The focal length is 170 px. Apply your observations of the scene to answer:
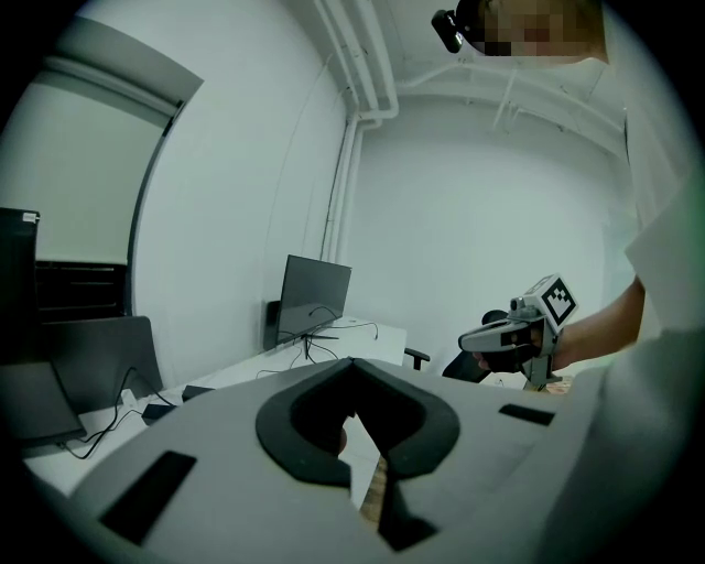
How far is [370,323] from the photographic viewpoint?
147.1cm

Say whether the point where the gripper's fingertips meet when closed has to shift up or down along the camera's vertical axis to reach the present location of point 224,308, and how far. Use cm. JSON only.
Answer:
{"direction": "down", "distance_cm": 6.7}

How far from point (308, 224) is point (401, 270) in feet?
2.885

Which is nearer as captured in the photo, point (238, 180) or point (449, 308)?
point (238, 180)

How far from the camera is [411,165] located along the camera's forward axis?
142.0cm

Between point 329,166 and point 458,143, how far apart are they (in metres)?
1.402

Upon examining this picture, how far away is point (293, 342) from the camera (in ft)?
2.863

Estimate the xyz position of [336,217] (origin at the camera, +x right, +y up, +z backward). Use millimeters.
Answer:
(-125, 497, -1275)

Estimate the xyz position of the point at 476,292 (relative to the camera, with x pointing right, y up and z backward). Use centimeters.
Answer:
(109.9, -11.3, -127.0)

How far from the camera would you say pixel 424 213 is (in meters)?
1.393

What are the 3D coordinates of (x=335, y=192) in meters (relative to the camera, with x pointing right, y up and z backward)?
(-0.140, 0.731, -1.287)

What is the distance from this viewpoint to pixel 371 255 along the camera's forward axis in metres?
1.530

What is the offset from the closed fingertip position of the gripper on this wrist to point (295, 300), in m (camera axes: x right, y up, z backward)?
(-0.245, -0.033, -0.564)

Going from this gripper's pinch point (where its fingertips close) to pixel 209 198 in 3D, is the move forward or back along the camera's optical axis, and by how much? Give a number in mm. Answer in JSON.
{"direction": "forward", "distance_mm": 341}

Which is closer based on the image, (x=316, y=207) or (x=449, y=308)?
(x=316, y=207)

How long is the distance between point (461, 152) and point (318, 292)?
193.4 centimetres

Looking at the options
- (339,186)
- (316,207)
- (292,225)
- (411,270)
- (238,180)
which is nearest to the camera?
(238,180)

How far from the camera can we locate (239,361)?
2.149 feet

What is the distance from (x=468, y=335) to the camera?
216mm

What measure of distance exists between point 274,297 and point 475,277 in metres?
1.574

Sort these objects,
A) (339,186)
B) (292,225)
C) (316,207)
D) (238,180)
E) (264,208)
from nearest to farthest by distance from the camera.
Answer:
(238,180) → (264,208) → (292,225) → (316,207) → (339,186)

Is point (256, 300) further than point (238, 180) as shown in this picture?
Yes

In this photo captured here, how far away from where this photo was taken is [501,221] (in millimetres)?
1189

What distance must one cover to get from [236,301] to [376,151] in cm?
188.5

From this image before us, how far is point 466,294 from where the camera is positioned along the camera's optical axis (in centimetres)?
129.7

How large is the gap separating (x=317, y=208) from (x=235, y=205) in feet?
2.197

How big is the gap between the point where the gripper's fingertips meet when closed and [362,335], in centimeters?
111.2
